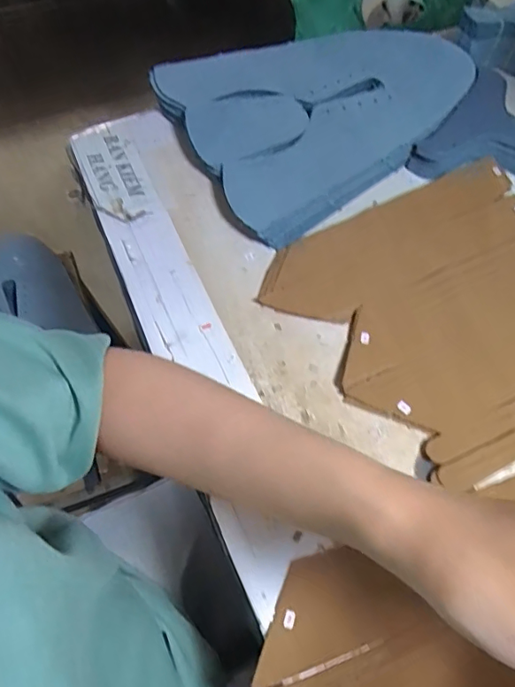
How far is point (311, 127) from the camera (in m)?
0.481
